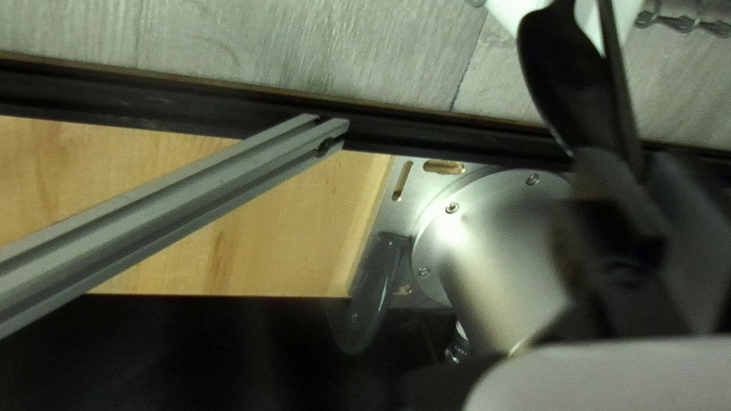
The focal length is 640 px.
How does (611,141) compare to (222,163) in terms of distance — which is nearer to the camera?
(611,141)

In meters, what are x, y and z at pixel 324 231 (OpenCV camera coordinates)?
(-0.027, 0.017, 0.424)

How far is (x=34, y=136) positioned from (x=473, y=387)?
316 millimetres

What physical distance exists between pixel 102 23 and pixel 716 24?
34.6 centimetres

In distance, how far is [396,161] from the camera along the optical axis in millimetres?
394

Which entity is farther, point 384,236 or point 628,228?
point 384,236

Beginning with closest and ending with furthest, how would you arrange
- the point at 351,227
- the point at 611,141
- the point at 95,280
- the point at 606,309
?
the point at 606,309 → the point at 611,141 → the point at 95,280 → the point at 351,227

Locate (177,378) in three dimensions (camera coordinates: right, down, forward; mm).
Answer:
(-197, 182, 688)

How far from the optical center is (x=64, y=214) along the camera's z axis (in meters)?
0.369

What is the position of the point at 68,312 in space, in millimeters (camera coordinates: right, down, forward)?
(-321, 115, 708)

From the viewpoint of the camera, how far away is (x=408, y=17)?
343 mm

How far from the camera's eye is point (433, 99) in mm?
379

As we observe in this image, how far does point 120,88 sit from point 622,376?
29.3 cm

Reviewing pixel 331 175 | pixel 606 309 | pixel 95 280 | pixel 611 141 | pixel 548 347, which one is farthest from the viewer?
pixel 331 175

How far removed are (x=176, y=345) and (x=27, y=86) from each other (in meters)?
0.463

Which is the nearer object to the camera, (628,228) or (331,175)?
(628,228)

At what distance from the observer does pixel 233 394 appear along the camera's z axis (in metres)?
0.693

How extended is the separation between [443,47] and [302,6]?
0.273ft

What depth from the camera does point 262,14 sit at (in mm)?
324

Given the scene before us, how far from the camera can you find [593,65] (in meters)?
0.197

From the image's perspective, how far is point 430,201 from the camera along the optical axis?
1.391 feet

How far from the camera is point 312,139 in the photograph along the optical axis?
327 mm

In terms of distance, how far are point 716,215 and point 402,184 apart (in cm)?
28.5
